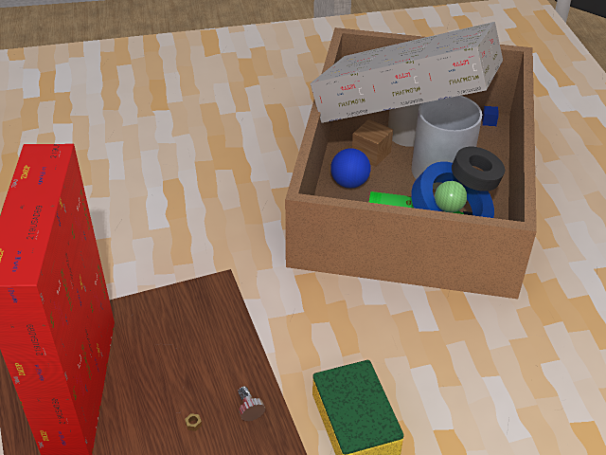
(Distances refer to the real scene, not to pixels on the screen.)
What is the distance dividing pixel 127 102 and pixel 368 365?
654mm

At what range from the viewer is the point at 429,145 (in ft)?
3.909

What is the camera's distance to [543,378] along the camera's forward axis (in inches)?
39.53

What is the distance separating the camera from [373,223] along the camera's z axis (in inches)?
41.16

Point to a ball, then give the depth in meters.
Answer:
[451, 196], 1.057 meters

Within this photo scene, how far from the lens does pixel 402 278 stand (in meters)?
1.103

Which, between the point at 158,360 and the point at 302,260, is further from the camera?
the point at 302,260

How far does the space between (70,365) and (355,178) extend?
0.514 meters

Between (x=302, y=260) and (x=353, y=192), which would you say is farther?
(x=353, y=192)

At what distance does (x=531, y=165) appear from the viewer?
3.590 ft

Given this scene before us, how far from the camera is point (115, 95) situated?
1400 millimetres

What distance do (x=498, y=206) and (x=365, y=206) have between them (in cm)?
26.5

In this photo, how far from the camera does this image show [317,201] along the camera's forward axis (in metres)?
1.043

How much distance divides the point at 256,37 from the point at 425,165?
47.3 cm

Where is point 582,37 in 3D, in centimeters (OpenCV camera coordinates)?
(96.3, -65.4, 296.3)

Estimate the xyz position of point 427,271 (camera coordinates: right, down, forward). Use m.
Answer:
(0.157, 0.056, 1.087)

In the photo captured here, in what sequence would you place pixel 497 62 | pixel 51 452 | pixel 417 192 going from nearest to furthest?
pixel 51 452, pixel 417 192, pixel 497 62

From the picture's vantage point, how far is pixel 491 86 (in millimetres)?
1334
